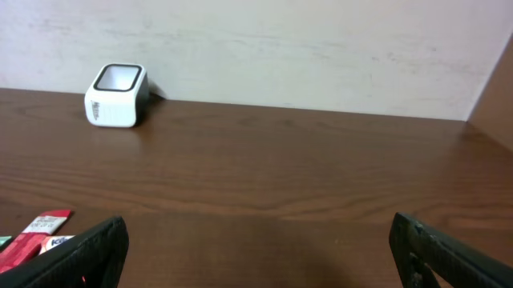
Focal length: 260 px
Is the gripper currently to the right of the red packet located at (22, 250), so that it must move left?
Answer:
yes
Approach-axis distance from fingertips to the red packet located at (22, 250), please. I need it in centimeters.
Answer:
10.8 centimeters
